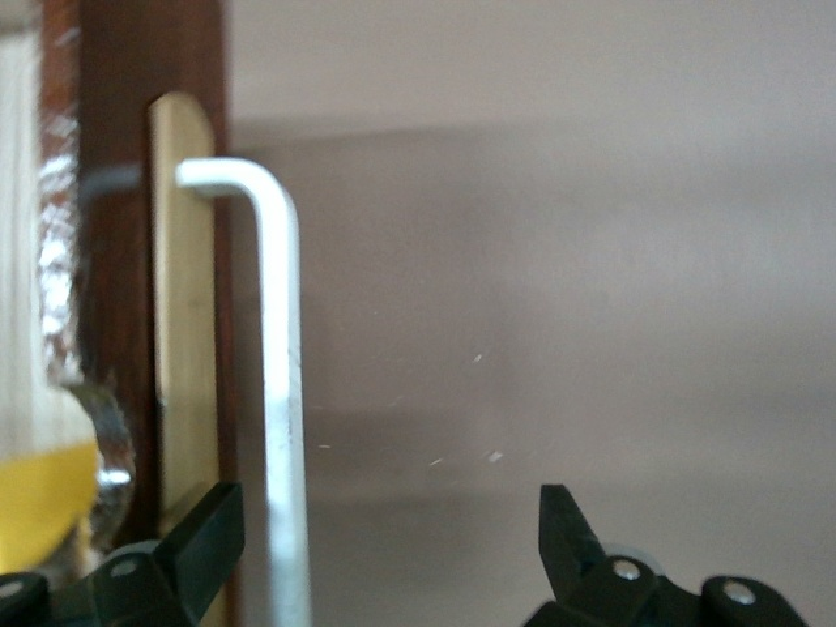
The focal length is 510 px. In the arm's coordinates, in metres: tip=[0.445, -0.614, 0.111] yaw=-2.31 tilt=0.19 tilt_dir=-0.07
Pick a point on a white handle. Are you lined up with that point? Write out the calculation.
White handle: pixel (218, 175)
Going straight down, the gripper lands at: (431, 440)
Offset right in the picture ≈ -0.045 m
Offset up in the picture ≈ 0.104 m
Picture right, in the arm's axes = (cos(yaw), sin(yaw)) = (cos(-2.31), sin(-2.31)) = (-0.674, -0.739)
Picture up, in the arm's axes = (-sin(yaw), cos(yaw)) = (0.739, -0.674)
Move = offset right × picture right + offset up × picture up = -0.045 × (-0.674, -0.739) + 0.104 × (0.739, -0.674) = (0.107, -0.037) m
Target = tip + move = (0.445, -0.614) + (0.107, -0.037) = (0.552, -0.651) m
Distance to move = √(0.107² + (-0.037)²) = 0.113 m
Lined up (within 0.02 m)? 0.113 ≥ 0.02, so no
